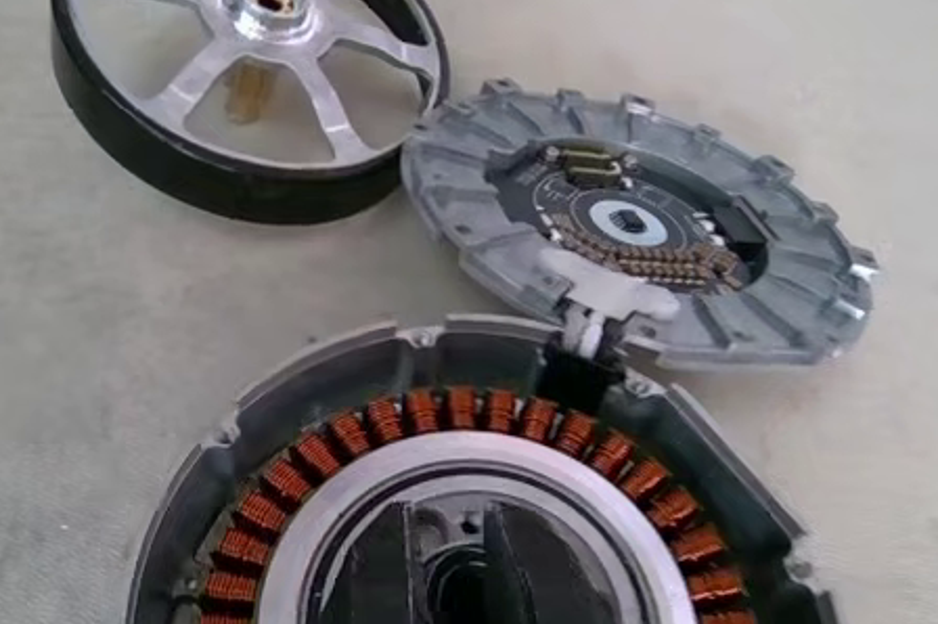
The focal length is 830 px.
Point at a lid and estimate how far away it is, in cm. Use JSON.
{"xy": [593, 212], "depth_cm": 16.1}
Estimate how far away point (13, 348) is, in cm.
15.9
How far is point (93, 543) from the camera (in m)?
0.14
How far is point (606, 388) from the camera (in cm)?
12.7
